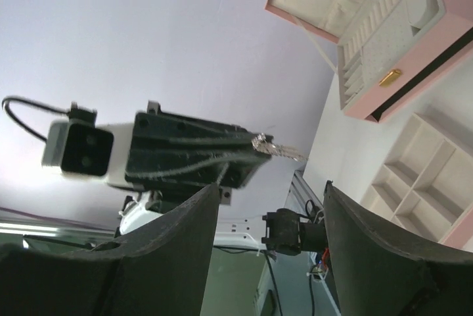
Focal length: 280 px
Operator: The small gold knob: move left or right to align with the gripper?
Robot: left
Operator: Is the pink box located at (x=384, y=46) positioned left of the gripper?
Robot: No
